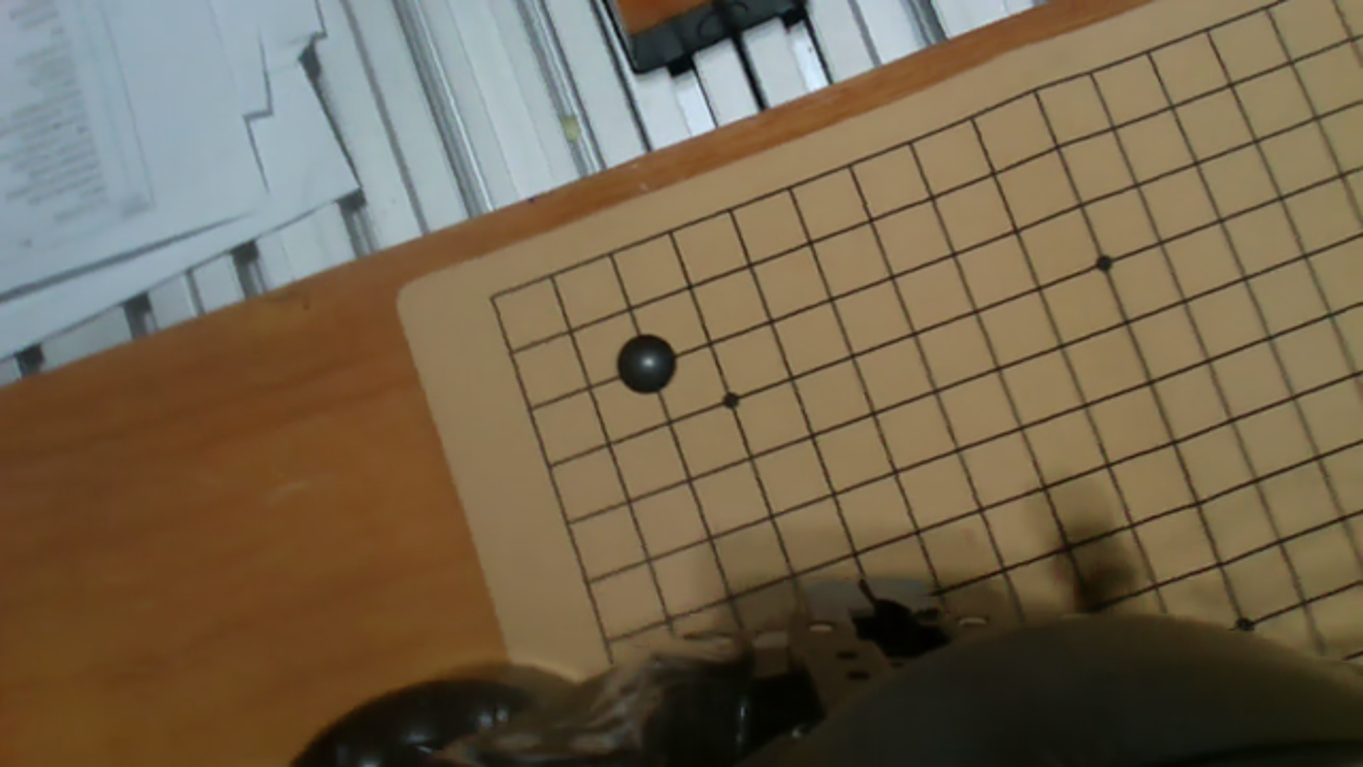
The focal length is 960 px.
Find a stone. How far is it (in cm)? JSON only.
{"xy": [644, 365], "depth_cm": 35.3}
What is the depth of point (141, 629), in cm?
35.4
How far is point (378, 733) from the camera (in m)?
0.310
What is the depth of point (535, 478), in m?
0.353
